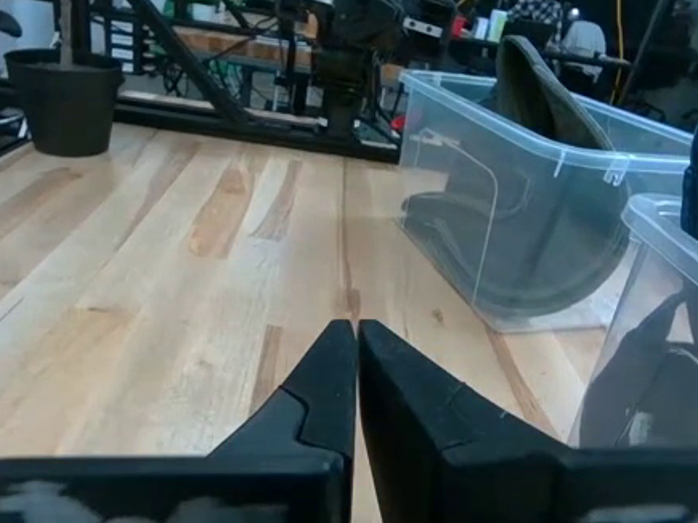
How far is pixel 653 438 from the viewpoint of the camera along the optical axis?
234 millimetres

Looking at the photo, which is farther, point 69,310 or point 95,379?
point 69,310

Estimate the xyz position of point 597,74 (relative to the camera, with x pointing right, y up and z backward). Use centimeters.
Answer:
(207.5, 156.5, -447.8)

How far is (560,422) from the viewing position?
0.328 meters

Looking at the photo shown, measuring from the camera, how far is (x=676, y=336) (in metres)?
0.223

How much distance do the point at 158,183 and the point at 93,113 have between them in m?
0.115

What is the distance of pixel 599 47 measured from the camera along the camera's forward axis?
14.498 feet

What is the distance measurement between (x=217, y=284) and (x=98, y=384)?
128mm

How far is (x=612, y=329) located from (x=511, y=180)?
0.454ft

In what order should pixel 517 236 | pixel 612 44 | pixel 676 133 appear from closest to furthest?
pixel 517 236 → pixel 676 133 → pixel 612 44

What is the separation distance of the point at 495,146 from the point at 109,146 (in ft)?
1.538

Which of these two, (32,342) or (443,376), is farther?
(32,342)

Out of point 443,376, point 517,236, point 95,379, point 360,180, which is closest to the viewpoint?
point 443,376

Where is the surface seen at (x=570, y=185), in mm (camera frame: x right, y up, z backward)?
(140, 48, -340)

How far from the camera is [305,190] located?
59.6 centimetres

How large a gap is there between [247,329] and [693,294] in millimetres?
250

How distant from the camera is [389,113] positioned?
0.764 metres

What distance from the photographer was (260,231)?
486mm

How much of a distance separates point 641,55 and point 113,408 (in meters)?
5.010

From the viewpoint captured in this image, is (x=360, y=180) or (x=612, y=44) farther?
(x=612, y=44)

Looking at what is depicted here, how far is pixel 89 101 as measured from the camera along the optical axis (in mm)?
550

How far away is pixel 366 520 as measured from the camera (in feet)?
0.803

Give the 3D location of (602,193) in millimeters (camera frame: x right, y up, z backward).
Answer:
(162, 44, -345)
